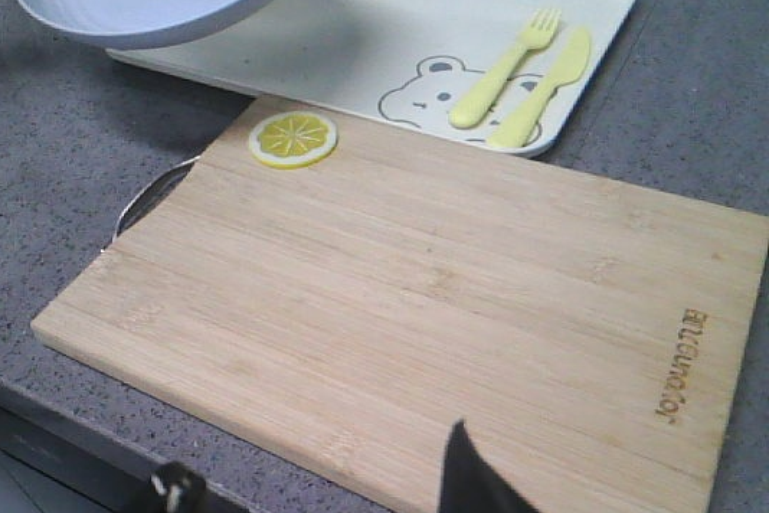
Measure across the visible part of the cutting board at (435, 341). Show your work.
Real size ≈ 32.7 cm
Edges: (98, 259), (727, 413)
Apparent size = √((727 − 98)² + (413 − 259)²) = 648 px
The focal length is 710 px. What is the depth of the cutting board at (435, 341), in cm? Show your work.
Distance from the camera = focal length × real size ÷ apparent size = 710 × 32.7 ÷ 648 = 35.8 cm
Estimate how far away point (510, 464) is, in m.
0.306
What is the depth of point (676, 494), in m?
0.291
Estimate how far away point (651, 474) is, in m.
0.298
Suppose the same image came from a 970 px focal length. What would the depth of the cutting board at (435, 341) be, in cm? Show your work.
Distance from the camera = focal length × real size ÷ apparent size = 970 × 32.7 ÷ 648 = 48.9 cm
